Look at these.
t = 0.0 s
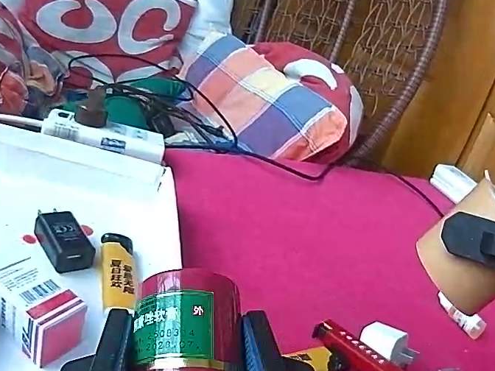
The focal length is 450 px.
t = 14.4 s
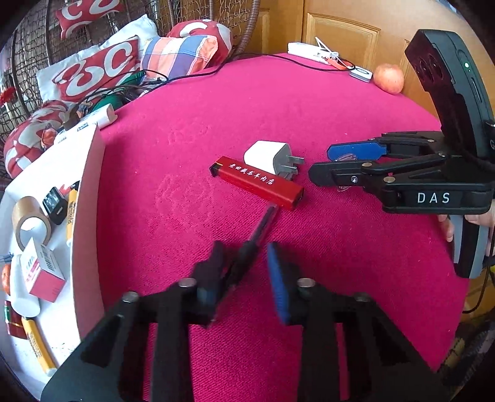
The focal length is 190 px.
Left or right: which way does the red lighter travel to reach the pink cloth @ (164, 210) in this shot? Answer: Left
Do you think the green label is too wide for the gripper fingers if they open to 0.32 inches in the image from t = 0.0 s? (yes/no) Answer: Yes
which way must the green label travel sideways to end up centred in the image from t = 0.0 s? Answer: Right
